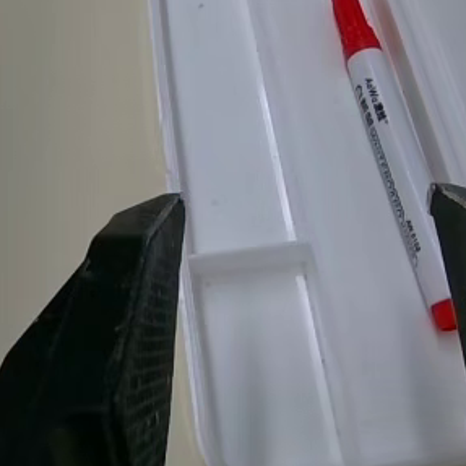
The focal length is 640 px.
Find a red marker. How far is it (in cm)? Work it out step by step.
Location: (384, 114)
Opposite edges: (377, 165), (420, 150)
Apparent span = sqrt((420 - 377)^2 + (165 - 150)^2) = 46 px
Physical span ≈ 1.5 cm
Depth = focal length * physical span / apparent span = 640 * 1.5 / 46 = 20.9 cm
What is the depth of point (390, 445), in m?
0.173
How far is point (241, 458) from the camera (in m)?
0.169
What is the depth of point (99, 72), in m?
0.225
